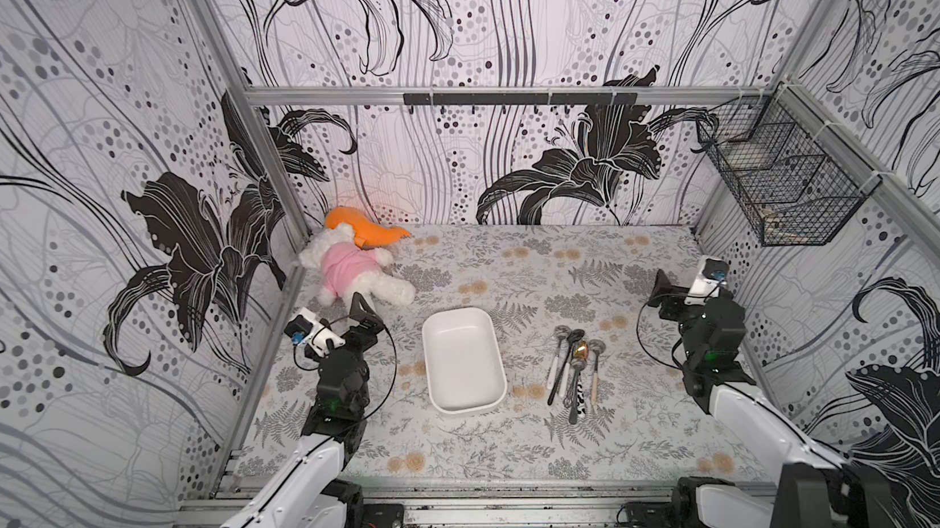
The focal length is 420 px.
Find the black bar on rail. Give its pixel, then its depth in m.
(427, 98), 0.927 m
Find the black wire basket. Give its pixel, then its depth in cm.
(788, 172), 90.0 cm
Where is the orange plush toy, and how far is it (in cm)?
(366, 231), 117.4 cm
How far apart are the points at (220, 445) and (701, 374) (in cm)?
96.2
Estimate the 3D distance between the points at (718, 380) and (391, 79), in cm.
86.7
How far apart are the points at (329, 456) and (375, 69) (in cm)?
77.4
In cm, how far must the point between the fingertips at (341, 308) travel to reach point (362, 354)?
11.2
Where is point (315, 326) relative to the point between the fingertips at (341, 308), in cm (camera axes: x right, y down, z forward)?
-0.4, 1.8, -12.1
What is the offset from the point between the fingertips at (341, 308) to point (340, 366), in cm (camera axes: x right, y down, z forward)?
6.1, 6.8, -18.8
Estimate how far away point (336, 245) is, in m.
1.076
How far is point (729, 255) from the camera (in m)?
1.146
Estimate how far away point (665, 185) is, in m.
1.169
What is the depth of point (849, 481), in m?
0.441
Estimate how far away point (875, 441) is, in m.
0.716
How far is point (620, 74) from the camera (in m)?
0.928
